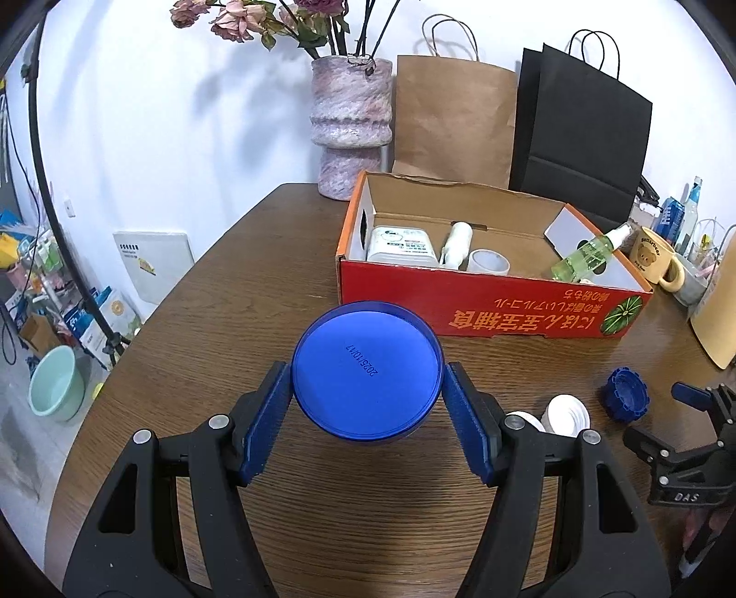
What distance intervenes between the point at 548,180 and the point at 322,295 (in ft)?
1.263

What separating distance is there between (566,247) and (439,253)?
20.5 cm

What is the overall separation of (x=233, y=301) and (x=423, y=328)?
0.199 m

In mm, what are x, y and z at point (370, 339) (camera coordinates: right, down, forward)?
(2, 20, 120)

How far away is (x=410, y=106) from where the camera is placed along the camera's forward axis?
1.261ft

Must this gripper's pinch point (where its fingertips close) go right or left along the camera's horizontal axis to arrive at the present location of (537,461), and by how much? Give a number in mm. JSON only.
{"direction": "right", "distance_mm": 43}

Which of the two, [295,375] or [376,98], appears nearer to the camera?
[295,375]

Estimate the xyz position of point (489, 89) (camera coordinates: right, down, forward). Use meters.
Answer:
(0.193, -0.319, 0.330)

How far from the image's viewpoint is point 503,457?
60mm

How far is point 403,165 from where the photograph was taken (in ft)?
1.459

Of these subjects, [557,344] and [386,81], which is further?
[386,81]

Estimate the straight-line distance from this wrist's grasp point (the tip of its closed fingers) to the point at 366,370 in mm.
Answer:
19

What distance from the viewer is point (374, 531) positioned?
0.113 metres

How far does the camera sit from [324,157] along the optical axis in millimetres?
415

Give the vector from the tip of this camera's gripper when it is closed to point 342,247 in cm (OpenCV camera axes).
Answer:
(-1.6, -6.6, 6.4)

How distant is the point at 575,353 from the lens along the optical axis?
0.211m

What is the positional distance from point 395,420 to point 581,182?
1.566ft

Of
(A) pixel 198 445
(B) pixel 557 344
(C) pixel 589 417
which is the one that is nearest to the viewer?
(A) pixel 198 445

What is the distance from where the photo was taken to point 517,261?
0.327 metres

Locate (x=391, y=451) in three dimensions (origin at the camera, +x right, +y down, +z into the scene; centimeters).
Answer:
(1.6, 9.7, 15.3)

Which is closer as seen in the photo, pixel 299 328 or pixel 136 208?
pixel 299 328

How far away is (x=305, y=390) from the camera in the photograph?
107 millimetres

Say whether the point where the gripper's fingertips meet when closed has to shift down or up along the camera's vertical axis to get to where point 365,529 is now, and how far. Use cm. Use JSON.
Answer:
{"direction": "down", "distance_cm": 9.5}

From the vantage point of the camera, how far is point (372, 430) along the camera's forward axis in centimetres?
9.8

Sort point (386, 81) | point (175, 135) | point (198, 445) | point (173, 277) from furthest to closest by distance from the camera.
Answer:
point (173, 277) → point (175, 135) → point (386, 81) → point (198, 445)

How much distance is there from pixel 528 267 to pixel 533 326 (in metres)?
0.138

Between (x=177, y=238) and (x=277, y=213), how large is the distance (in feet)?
1.600
